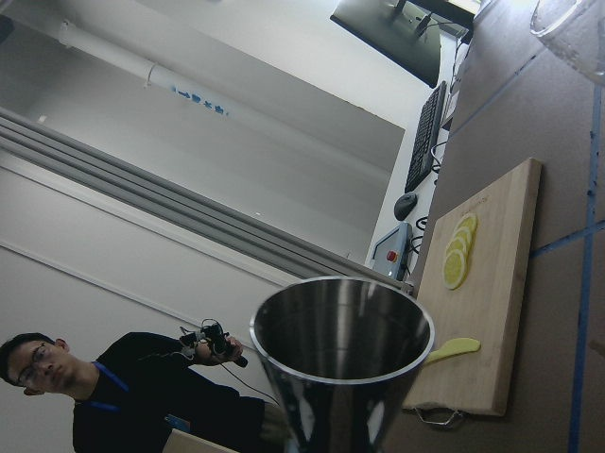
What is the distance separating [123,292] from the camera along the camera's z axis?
249.1 cm

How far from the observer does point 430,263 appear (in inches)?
28.73

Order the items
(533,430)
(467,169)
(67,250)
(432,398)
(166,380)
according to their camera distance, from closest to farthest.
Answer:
(533,430), (432,398), (467,169), (166,380), (67,250)

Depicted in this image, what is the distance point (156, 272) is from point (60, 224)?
61.6 centimetres

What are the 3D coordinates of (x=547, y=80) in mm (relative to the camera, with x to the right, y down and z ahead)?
(361, -219, 647)

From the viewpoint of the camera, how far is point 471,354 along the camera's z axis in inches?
20.22

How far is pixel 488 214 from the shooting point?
2.023ft

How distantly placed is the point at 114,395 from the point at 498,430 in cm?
140.1

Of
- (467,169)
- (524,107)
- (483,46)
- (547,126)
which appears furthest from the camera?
(483,46)

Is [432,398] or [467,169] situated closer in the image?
[432,398]

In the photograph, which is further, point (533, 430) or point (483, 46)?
point (483, 46)

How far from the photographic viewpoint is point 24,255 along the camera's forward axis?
243.3cm

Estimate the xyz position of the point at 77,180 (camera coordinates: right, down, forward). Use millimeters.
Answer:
(-370, -79, 719)

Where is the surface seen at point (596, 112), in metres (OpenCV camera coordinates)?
(0.341, -0.136, 0.509)

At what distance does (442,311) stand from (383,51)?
28.72 inches

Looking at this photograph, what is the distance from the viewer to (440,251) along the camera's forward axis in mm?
715

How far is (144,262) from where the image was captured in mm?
2570

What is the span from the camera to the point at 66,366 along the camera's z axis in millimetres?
1510

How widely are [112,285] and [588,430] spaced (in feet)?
8.234

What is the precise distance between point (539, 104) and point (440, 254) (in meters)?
0.264

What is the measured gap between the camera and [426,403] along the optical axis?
1.845 ft

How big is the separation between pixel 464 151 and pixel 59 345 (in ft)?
4.940
